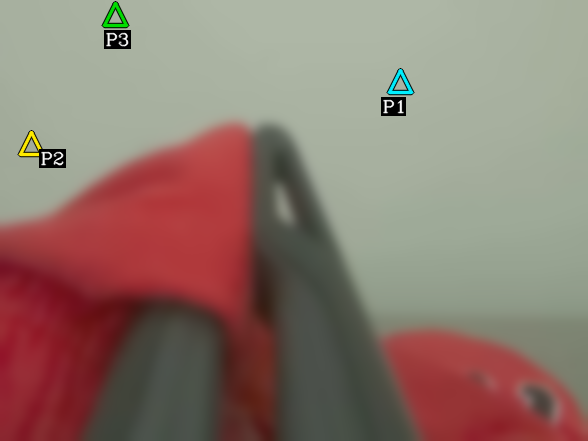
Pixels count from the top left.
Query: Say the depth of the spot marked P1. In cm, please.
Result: 84.3 centimetres.
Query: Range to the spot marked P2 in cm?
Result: 80.0 centimetres.
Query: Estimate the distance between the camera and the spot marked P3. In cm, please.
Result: 76.5 centimetres.
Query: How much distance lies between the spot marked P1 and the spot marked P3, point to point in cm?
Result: 37.9 centimetres.
